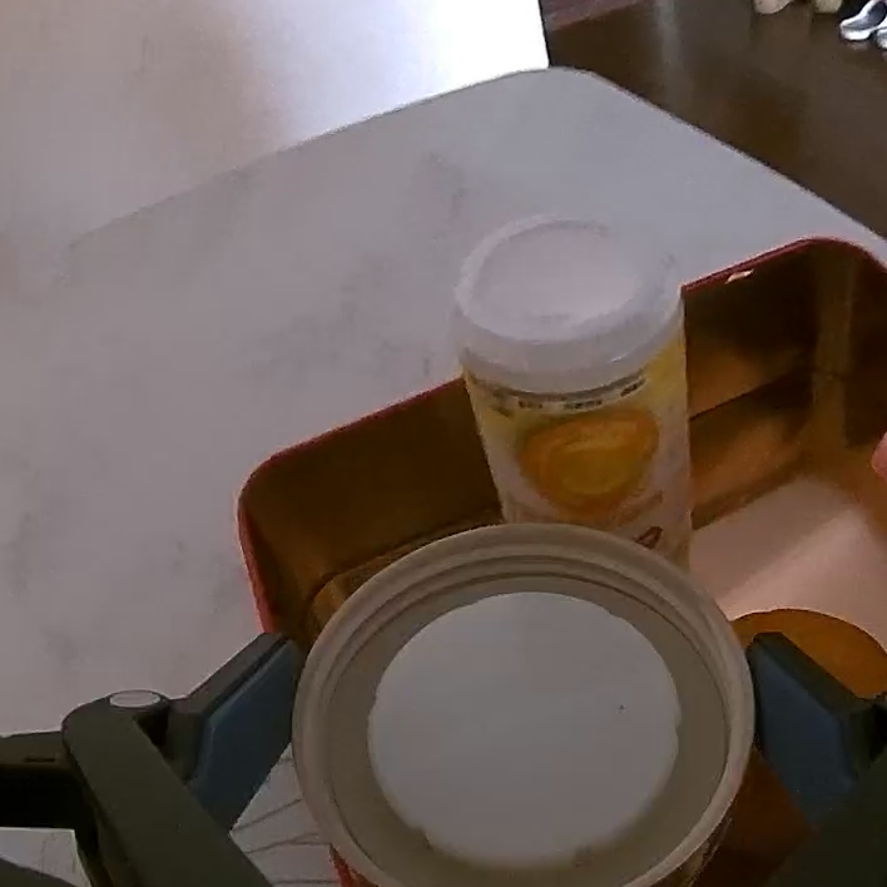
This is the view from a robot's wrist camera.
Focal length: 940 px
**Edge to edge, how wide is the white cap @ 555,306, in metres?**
I'd estimate 0.044 metres.

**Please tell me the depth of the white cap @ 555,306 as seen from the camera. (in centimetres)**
17.5 centimetres or so.

